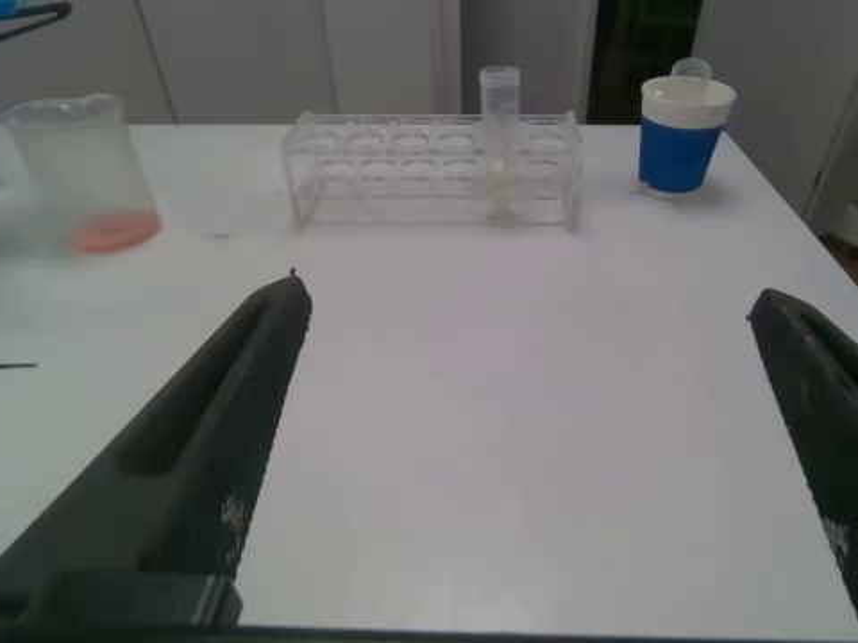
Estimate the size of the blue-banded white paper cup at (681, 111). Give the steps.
Physical size ~ 11.5 cm
Opposite edges: (651, 190), (700, 62)
Apparent size = sqrt((700 - 651)**2 + (190 - 62)**2) = 137 px
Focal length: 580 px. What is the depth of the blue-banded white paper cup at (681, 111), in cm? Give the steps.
Distance from the camera = focal length * physical size / apparent size = 580 * 11.5 / 137 = 48.7 cm
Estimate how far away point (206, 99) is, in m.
1.376
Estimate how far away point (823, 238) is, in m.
1.729
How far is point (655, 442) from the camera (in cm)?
31.5
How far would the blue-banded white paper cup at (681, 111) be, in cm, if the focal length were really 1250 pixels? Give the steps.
Distance from the camera = focal length * physical size / apparent size = 1250 * 11.5 / 137 = 104.9 cm
